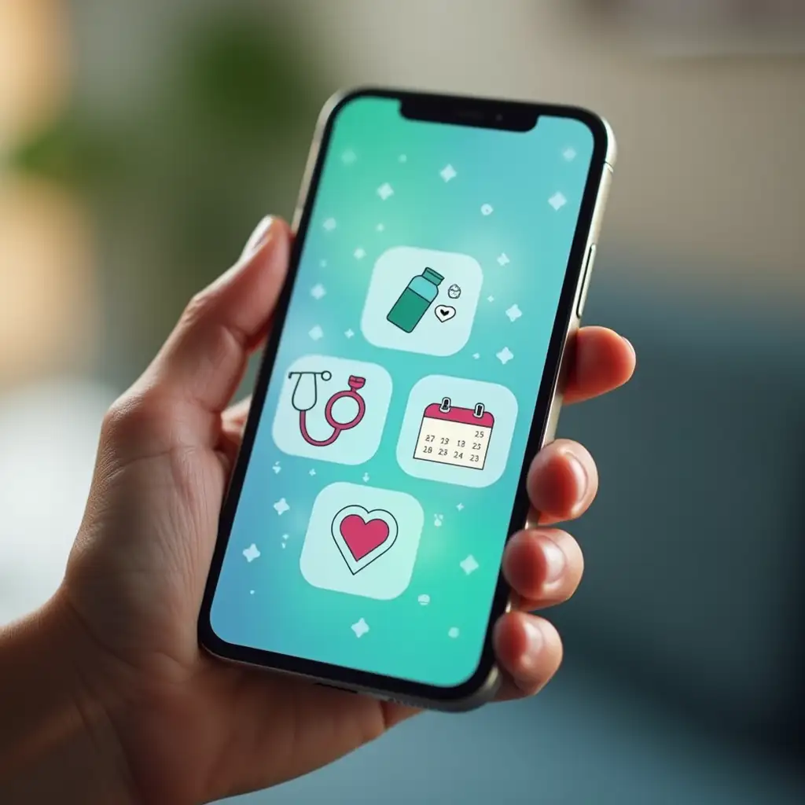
longest side of the smartphone	0.144 m
true width of the smartphone	0.070 m
the smartphone depth value	0.380 m
